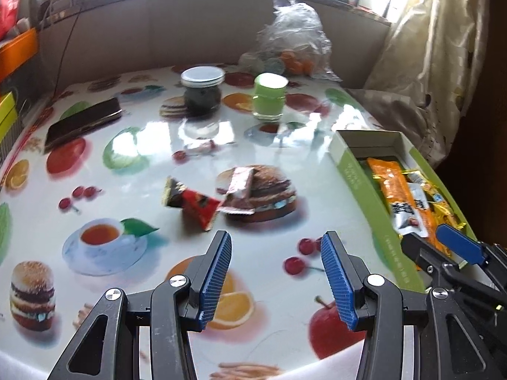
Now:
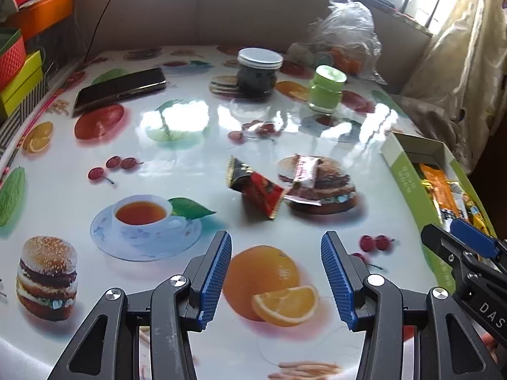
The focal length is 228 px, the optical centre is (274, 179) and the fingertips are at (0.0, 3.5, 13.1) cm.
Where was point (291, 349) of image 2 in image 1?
[229, 350]
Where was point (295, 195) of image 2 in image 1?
[229, 206]
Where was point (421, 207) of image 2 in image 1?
[369, 203]
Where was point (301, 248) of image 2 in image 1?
[236, 256]
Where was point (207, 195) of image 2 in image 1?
[153, 214]
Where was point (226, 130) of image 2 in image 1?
[172, 151]
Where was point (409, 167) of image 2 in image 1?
[353, 163]
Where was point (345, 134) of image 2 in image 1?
[290, 138]
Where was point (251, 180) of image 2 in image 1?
[184, 197]
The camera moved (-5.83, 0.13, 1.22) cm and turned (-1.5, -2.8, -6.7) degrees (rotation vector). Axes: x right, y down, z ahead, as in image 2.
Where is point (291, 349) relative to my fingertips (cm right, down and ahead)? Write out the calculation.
Same point in image 1: (229, 350)
Lens distortion: too large to triangulate
Depth by eye ≈ 13.9 cm
Right of the camera ≈ 1.3 cm
Down from the camera ≈ 13.0 cm
From the fingertips = (right, down, depth) − fingertips = (1.3, 13.0, 13.9) − (0.0, 3.5, 13.1) = (1.3, 9.5, 0.8) cm
Between the fingers? no
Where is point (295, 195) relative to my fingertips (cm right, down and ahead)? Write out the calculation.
Same point in image 1: (229, 206)
Lens distortion: small
Without the rotation = (229, 206) rotated by (1.5, 2.8, 6.7) degrees = (238, 195)
Disparity in x = 238 − 295 = -57 px
Pixels from centre = 238 − 274 = -36 px
Depth = (focal length × move right − pixels from centre × move ahead) / disparity = (228 × (-5.83) − (-36) × 1.22) / (-57) = (-1329.24 − (-43.92)) / (-57) = -1285.32 / (-57) = 22.5 cm
Right of the camera = (x − centre x) × depth / focal length = (295 − 274) × 22.5 / 228 = 2.1 cm
Down from the camera = (y − centre y) × depth / focal length = (195 − 179) × 22.5 / 228 = 1.6 cm
From the fingertips = (right, down, depth) − fingertips = (2.1, 1.6, 22.5) − (0.0, 3.5, 13.1) = (2.1, -1.9, 9.4) cm
Between the fingers? no
